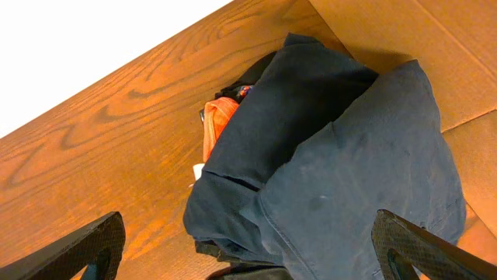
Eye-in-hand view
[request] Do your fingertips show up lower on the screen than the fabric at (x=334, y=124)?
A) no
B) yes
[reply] B) yes
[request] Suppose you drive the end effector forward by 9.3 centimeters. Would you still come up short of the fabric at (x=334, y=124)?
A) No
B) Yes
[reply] B) Yes
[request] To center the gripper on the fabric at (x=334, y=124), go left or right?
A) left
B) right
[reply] B) right
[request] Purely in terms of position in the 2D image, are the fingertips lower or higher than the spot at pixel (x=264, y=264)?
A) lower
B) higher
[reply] B) higher
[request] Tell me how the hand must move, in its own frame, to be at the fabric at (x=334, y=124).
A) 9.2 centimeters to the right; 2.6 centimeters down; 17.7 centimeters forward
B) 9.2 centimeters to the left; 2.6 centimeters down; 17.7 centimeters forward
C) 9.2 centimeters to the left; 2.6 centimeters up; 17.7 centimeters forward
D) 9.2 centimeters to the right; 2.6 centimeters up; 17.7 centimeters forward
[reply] A) 9.2 centimeters to the right; 2.6 centimeters down; 17.7 centimeters forward
